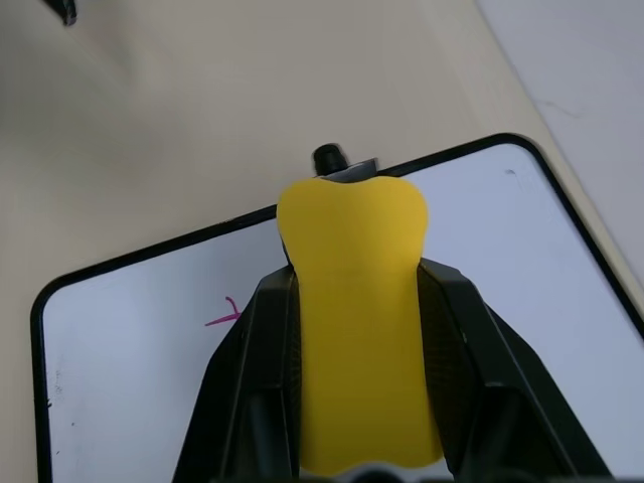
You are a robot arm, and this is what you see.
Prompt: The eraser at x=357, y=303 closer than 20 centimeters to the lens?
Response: yes

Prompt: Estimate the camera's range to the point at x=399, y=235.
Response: approximately 9.4 centimeters

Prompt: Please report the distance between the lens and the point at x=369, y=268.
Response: approximately 9.2 centimeters

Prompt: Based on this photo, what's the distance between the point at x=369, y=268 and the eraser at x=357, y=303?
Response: approximately 0.9 centimeters

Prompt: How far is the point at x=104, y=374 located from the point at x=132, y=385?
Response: approximately 1.1 centimeters

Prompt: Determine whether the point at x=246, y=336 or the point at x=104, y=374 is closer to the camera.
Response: the point at x=246, y=336

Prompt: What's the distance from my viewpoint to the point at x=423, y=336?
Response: approximately 8.4 centimeters

